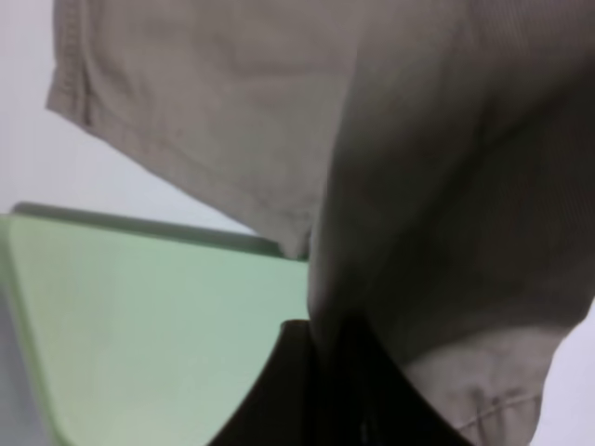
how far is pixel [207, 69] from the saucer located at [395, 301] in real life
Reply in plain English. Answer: I can't spot any saucer.
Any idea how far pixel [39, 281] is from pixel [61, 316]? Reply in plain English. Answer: Roughly 3.9 cm.
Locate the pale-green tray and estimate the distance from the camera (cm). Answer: [139, 325], 48.1 cm
